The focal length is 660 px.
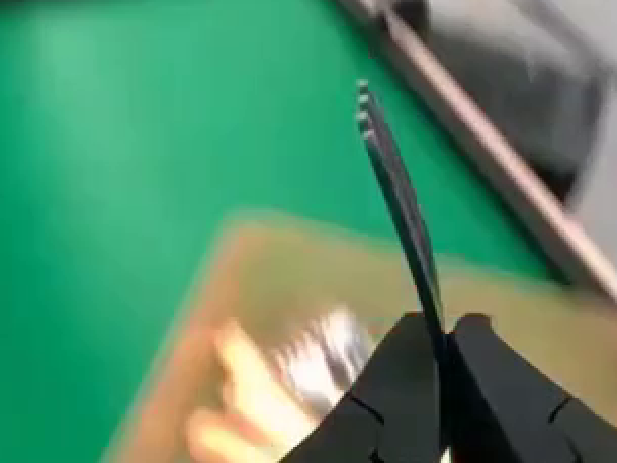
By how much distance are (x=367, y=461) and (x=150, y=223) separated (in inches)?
16.46

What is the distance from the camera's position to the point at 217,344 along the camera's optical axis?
37.2cm

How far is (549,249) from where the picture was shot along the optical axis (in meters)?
0.45

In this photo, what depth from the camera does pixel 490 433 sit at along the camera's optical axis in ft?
0.23

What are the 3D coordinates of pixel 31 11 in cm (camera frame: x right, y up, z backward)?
(-24.5, 19.7, -61.1)

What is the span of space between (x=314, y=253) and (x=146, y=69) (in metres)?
0.28

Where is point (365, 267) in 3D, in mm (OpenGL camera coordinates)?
(33, -21, -371)

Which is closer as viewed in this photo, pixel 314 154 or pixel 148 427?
pixel 148 427

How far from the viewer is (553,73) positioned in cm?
100.0

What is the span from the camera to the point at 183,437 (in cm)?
35.3

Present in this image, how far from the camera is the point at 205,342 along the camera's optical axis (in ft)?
1.17

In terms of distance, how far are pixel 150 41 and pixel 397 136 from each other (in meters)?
0.24

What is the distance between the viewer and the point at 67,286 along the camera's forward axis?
1.405 ft

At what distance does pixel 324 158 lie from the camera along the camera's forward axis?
0.51 m

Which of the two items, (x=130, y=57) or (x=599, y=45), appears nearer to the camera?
(x=130, y=57)

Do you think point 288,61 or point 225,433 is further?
point 288,61

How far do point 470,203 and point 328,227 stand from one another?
0.11 m
